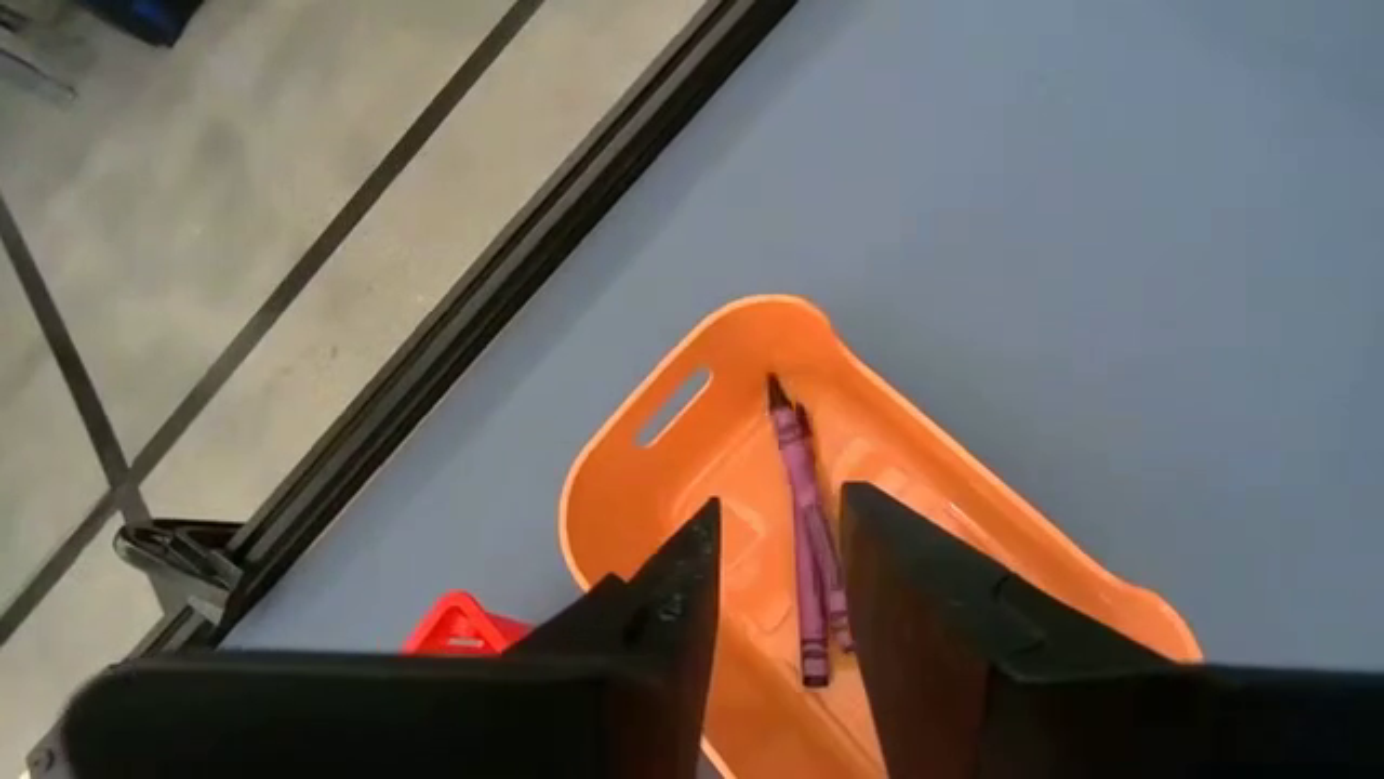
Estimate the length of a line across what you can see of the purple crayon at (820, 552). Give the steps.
Actual size ≈ 9.0 cm
Edge pixels: (780, 384), (845, 651)
Size in the image = √((845 − 780)² + (651 − 384)²) = 275 px
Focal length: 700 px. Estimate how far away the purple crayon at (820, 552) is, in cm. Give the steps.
Depth = focal length × actual size / size in the image = 700 × 9.0 / 275 = 22.9 cm
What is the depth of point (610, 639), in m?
0.060
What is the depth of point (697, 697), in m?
0.076
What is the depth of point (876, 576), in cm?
8.6
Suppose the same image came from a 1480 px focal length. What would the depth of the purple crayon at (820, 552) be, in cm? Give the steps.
Depth = focal length × actual size / size in the image = 1480 × 9.0 / 275 = 48.4 cm
